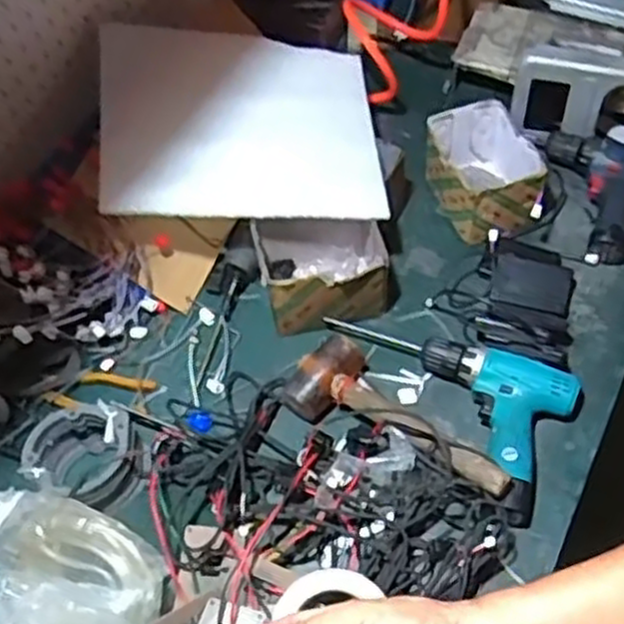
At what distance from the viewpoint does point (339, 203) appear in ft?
3.070

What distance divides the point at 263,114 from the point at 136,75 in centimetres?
14.7

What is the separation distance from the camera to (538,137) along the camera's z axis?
1111 millimetres

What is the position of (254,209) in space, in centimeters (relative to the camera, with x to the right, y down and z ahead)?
(-5.7, -10.8, 92.6)

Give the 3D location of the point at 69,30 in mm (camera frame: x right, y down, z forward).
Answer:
(-264, -310, 1015)

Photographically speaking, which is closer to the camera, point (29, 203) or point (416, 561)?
point (416, 561)

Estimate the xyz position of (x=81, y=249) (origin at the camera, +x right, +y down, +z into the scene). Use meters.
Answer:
(-0.246, -0.061, 0.944)

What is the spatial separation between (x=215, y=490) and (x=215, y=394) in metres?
0.137

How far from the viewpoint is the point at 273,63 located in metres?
1.050

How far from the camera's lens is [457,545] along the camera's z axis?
754mm

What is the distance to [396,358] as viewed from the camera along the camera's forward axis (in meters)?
0.949

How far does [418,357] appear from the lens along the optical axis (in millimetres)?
937

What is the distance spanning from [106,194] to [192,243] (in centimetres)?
12.8

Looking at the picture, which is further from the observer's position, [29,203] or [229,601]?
[29,203]

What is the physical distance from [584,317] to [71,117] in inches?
26.60

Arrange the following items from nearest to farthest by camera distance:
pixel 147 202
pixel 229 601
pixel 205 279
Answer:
pixel 229 601 → pixel 147 202 → pixel 205 279

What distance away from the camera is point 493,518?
0.803m

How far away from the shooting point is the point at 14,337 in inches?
35.37

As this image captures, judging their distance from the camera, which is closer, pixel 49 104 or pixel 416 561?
pixel 416 561

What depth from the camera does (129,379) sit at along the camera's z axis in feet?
3.053

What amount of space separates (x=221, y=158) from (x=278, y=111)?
0.100m

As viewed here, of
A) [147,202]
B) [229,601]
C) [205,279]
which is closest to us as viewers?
[229,601]

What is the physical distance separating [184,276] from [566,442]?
503 millimetres
